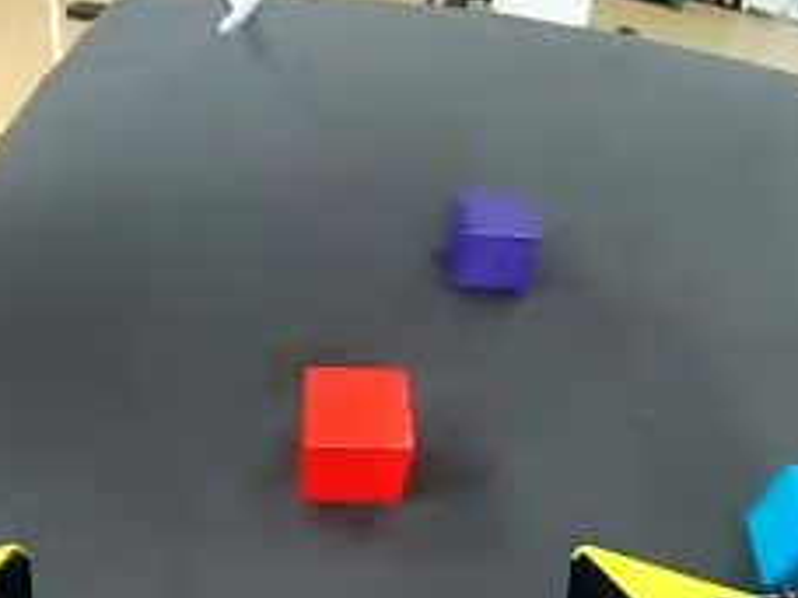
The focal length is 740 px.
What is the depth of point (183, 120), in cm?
39.8
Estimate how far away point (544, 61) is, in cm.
50.8
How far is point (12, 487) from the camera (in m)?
0.212
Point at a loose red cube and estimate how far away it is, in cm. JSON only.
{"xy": [355, 431], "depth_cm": 20.5}
